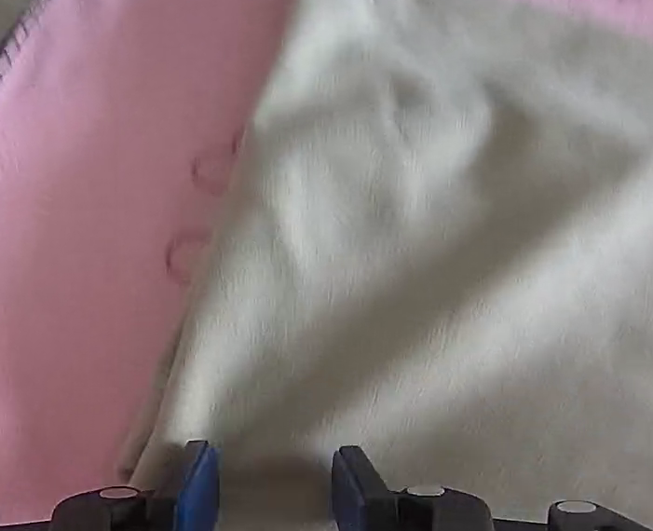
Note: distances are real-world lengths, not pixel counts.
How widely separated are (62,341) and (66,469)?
0.123 feet

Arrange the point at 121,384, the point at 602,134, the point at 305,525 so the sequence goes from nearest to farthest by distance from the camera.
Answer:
1. the point at 305,525
2. the point at 121,384
3. the point at 602,134

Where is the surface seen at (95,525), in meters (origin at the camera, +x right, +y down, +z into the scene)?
(-0.031, 0.035, 0.085)

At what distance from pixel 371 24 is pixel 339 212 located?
98 mm

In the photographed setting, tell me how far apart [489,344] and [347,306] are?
0.04 m

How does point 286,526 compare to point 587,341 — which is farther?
point 587,341

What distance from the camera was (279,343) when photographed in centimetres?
17.8

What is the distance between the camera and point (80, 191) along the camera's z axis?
21.1 cm

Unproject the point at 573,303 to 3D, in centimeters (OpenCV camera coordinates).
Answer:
(7.3, 1.0, 19.4)

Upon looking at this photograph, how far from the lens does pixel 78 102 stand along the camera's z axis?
0.765ft

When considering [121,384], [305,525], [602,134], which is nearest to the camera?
[305,525]

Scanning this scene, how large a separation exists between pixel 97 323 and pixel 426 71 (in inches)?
5.75

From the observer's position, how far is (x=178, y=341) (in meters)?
0.18

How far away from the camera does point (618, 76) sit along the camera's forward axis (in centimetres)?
26.8

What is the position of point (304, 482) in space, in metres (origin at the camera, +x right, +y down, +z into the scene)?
(-0.005, 0.049, 0.153)

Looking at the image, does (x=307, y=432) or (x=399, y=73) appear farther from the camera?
(x=399, y=73)

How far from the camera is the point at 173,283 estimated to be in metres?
0.20

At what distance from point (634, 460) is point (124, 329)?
0.15 metres

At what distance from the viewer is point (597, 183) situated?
219 millimetres

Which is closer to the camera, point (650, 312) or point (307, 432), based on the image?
point (307, 432)

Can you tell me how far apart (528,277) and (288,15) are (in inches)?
5.43

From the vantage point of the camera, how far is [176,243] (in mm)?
206

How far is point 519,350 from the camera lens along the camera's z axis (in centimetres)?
18.3
